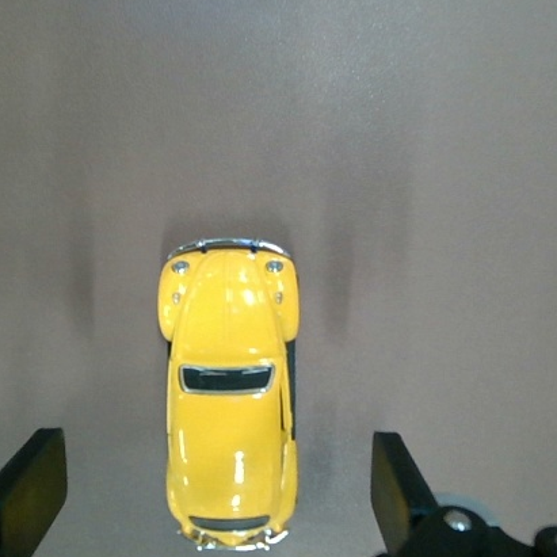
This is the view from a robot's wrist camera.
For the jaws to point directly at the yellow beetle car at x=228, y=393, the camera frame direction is up.
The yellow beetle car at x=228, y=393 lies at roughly 6 inches from the camera.
